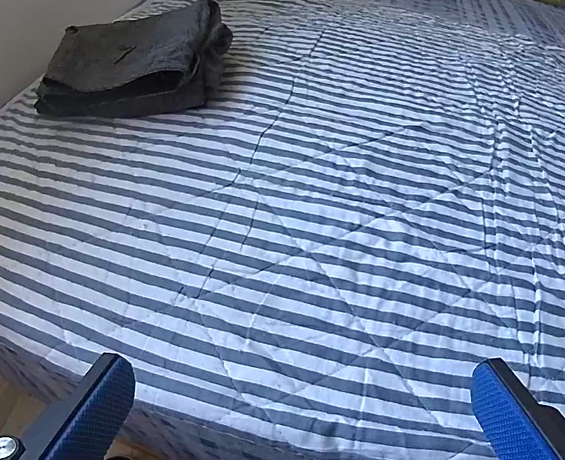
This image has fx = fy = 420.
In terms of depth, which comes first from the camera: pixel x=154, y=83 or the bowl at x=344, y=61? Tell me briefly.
I can't answer that: there isn't a bowl in the photo.
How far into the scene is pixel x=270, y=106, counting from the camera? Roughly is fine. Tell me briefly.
Approximately 57 cm.
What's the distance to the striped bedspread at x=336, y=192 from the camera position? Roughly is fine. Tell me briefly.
Estimated at 45 cm.
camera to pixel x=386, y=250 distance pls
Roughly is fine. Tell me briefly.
The depth is 40 cm.
